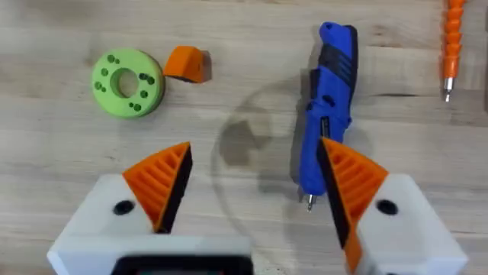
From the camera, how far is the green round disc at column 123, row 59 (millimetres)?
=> 347 millimetres
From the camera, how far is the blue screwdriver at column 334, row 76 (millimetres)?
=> 318 millimetres
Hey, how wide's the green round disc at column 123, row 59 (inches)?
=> 3.6 inches
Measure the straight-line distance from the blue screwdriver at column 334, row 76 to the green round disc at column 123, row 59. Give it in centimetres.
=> 25.7 centimetres
